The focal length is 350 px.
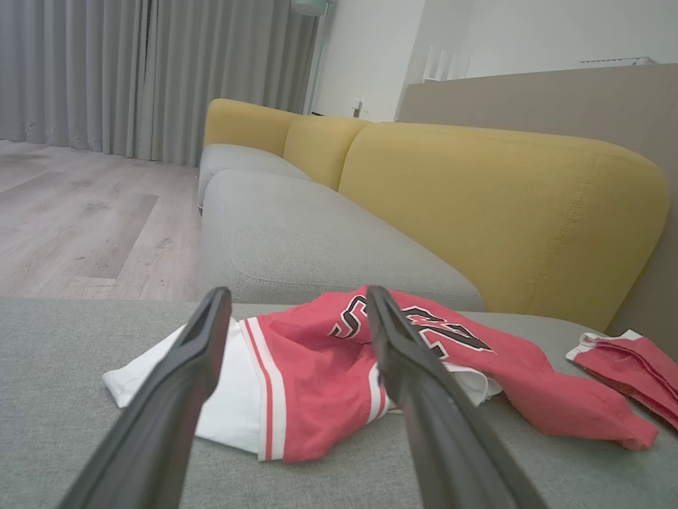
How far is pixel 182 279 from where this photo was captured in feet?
3.751

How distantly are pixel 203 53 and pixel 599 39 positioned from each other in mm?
2960

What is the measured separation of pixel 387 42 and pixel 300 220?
5.600 feet

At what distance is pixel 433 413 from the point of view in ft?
0.224

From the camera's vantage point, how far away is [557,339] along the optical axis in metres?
0.513

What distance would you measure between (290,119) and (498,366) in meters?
2.651

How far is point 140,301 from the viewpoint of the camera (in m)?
0.356

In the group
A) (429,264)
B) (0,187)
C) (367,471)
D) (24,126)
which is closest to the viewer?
(367,471)

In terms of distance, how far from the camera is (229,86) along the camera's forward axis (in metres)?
3.198

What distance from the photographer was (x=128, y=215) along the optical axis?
5.284ft

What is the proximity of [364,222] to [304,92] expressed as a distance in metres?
2.961

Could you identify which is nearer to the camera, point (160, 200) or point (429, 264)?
point (429, 264)

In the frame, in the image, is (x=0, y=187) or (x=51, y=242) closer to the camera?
(x=51, y=242)

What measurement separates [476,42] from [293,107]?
81.63 inches

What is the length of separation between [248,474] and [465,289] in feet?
2.093

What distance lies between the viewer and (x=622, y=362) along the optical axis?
0.404m

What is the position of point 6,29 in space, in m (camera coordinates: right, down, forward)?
(-2.690, -1.852, 2.427)

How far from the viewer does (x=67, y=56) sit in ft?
8.702

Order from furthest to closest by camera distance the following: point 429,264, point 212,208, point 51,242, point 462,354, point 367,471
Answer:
point 51,242 > point 212,208 > point 429,264 > point 462,354 > point 367,471

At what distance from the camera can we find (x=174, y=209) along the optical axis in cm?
186.8

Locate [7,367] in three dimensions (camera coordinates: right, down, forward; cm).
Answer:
(-23.4, 8.0, 20.7)

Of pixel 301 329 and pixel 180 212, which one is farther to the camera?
pixel 180 212

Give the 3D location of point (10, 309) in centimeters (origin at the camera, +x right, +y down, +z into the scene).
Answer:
(-30.8, 5.2, 28.0)
